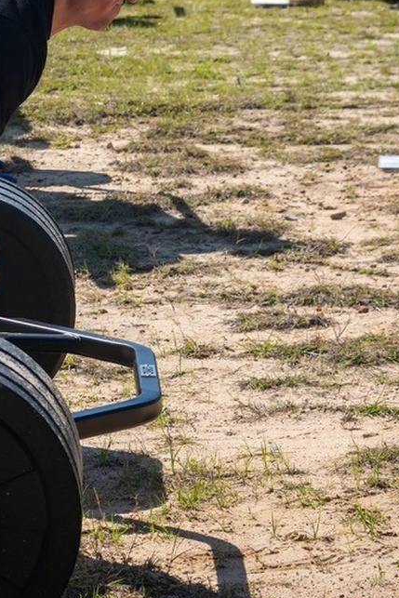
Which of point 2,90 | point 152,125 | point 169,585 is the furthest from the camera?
point 152,125

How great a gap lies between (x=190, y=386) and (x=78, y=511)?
6.55 ft

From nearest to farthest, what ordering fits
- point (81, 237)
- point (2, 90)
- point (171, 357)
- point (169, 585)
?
1. point (2, 90)
2. point (169, 585)
3. point (171, 357)
4. point (81, 237)

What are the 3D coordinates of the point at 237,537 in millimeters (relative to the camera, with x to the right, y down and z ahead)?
(105, 665, 4293)

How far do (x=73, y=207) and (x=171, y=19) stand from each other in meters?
5.76

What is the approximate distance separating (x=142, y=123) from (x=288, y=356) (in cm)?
378

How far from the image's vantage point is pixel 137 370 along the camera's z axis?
13.3ft

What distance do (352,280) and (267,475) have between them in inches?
76.2

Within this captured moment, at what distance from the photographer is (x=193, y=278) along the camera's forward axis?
640cm

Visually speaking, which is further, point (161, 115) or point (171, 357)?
point (161, 115)

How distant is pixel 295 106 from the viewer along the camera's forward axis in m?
9.54

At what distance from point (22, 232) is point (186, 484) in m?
0.91

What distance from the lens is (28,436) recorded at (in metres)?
3.25

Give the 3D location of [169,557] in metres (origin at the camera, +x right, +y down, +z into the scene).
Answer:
(-0.08, 0.70, 4.17)

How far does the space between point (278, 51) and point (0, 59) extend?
318 inches

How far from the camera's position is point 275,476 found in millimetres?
4643

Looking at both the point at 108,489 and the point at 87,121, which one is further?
the point at 87,121

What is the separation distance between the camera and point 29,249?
14.9ft

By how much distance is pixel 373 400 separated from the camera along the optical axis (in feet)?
17.1

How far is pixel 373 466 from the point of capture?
470cm

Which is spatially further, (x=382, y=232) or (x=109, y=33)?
(x=109, y=33)

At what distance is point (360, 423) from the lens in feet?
16.5

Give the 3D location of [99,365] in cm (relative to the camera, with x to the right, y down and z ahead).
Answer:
(-37, 24, 552)
